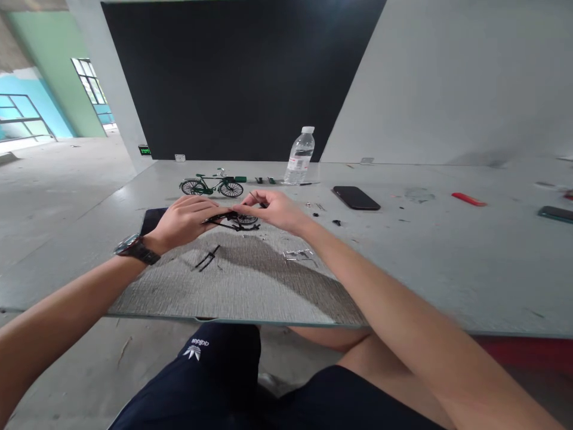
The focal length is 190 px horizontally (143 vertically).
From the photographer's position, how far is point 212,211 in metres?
0.275

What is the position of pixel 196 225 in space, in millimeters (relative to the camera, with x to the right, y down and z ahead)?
(-131, 22, 252)

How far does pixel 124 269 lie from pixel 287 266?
25.8 centimetres

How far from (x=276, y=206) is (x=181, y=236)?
165mm

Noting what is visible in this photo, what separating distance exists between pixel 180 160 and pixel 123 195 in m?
0.421

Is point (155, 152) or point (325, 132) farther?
point (325, 132)

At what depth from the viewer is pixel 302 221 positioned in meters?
0.305

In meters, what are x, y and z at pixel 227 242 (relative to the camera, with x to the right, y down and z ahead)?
(-0.118, 0.075, 0.363)

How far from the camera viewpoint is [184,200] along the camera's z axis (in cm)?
26.8

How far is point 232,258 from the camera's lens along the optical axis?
0.330 meters

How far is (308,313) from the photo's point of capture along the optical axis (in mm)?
282

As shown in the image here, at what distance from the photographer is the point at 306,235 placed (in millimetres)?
303

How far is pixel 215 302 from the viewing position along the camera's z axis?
25.5 centimetres

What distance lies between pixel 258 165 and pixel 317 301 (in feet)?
2.161

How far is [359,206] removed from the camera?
58.6cm

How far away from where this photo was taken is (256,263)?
334 millimetres

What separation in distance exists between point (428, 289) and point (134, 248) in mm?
468

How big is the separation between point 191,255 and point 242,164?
0.596 meters

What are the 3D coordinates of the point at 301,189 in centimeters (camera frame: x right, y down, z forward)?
(4.4, -11.0, 64.9)
